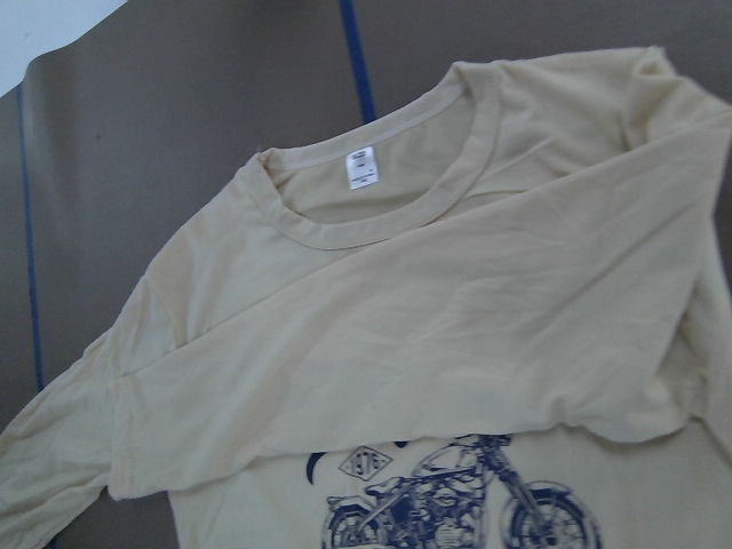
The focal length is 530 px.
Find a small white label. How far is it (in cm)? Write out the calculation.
Location: (361, 168)
Opposite edges: (357, 151), (365, 186)
Size in the image = √((365 - 357)² + (186 - 151)²) = 36 px
Physical size ≈ 2.5 cm
Distance = focal length × physical size / size in the image = 530 × 2.5 / 36 = 36.8 cm
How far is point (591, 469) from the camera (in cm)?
27.9
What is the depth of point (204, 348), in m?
0.41
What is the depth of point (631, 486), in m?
0.27
